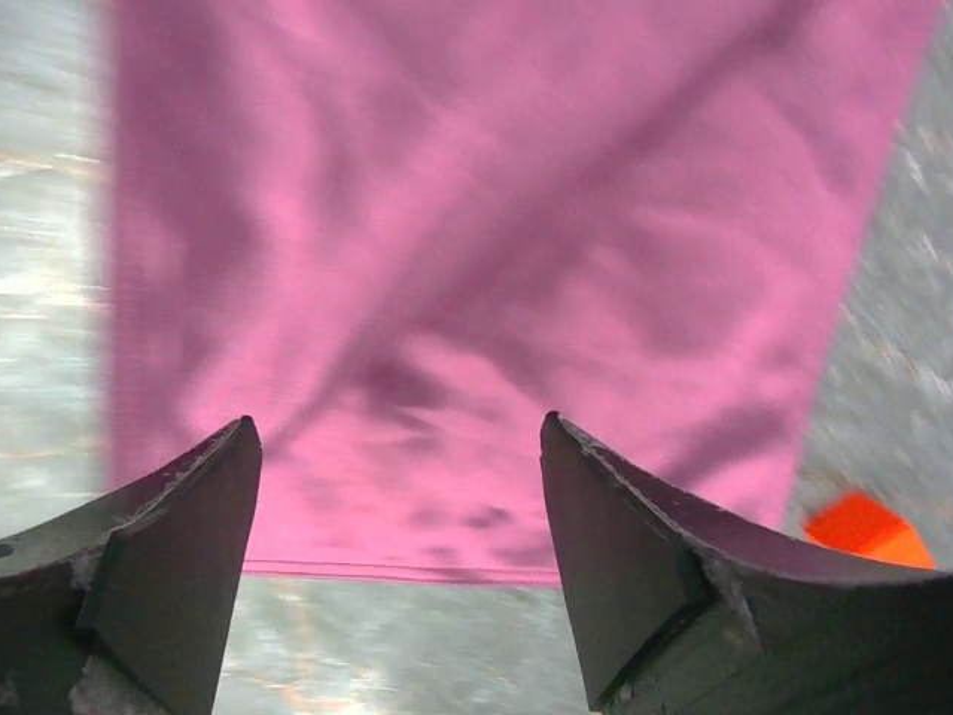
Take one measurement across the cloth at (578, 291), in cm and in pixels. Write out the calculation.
Physical size ≈ 24.4 cm
Opposite edges: (112, 291), (843, 291)
Apparent size = 843 - 112 = 731 px
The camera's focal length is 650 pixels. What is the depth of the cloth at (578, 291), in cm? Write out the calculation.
Distance from the camera = focal length · physical size / apparent size = 650 · 24.4 / 731 = 21.7 cm
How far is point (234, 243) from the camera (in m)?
0.199
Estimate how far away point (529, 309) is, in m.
0.213
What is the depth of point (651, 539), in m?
0.083
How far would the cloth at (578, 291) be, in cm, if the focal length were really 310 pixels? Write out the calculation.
Distance from the camera = focal length · physical size / apparent size = 310 · 24.4 / 731 = 10.3 cm
